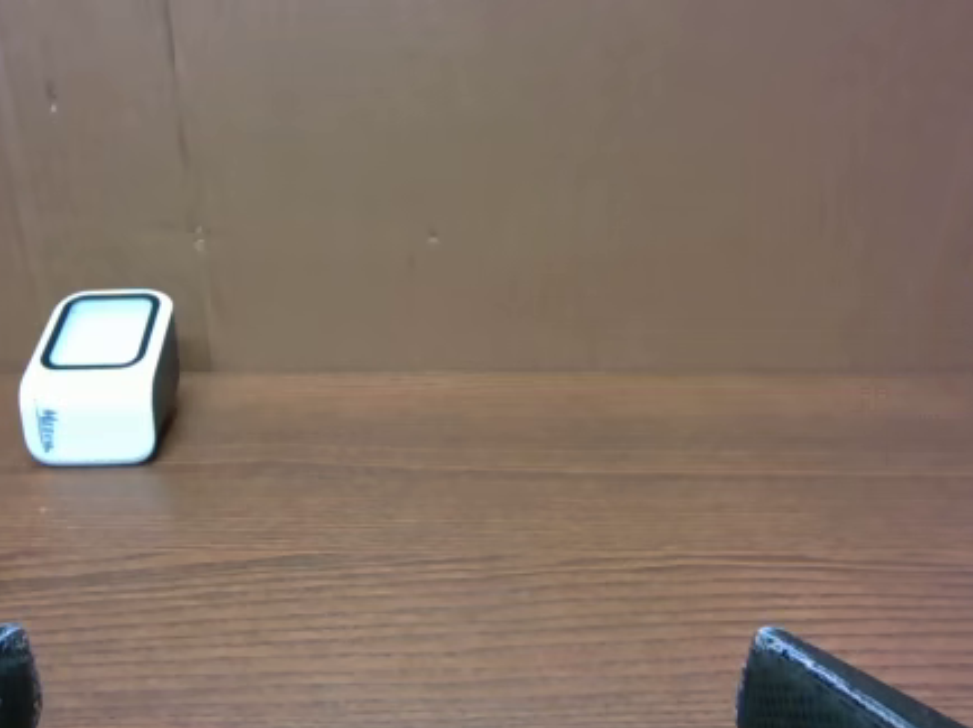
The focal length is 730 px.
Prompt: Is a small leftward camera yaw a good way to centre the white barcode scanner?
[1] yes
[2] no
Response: 1

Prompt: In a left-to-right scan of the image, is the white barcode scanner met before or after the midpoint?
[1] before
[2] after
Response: 1

